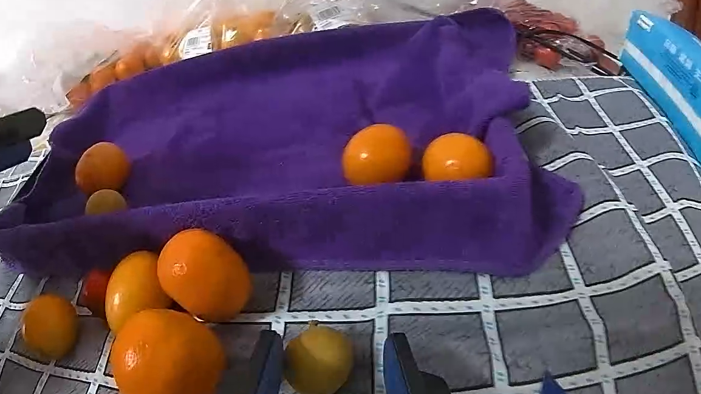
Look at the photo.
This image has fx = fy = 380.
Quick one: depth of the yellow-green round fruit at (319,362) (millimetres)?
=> 104
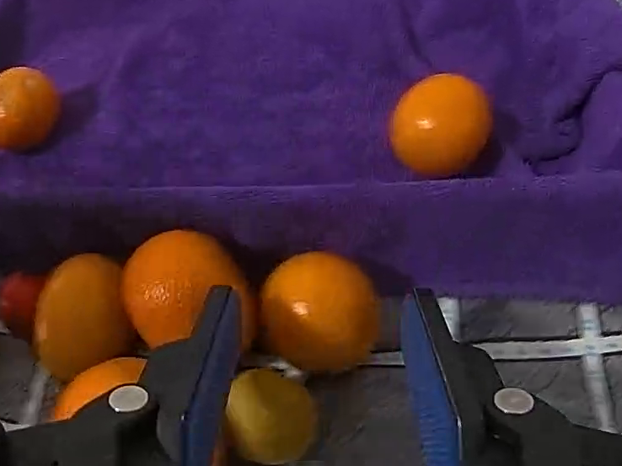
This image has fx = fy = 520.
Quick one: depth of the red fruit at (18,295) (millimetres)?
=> 148
